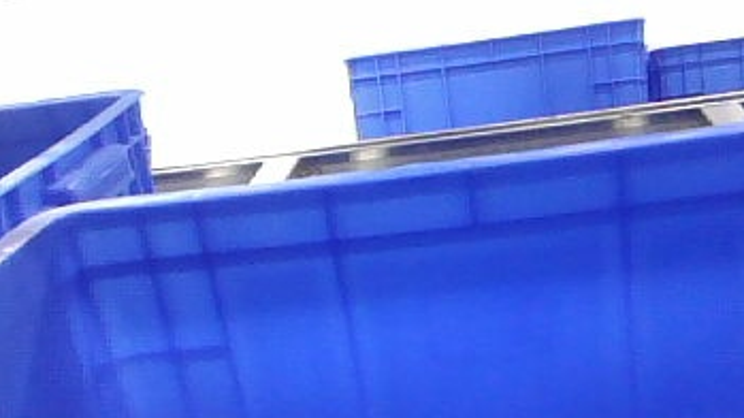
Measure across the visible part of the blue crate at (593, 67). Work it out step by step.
Actual size ≈ 42.3 cm
Opposite edges: (354, 100), (644, 60)
Size in pixels = √((644 − 354)² + (100 − 60)²) = 293 px
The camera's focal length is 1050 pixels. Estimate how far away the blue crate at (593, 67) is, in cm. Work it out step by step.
Depth = focal length × actual size ÷ size in pixels = 1050 × 42.3 ÷ 293 = 151.6 cm
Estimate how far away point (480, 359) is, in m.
0.531
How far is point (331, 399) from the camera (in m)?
0.548
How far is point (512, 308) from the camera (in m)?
0.518
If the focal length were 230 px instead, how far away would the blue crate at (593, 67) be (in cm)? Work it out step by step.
Depth = focal length × actual size ÷ size in pixels = 230 × 42.3 ÷ 293 = 33.2 cm
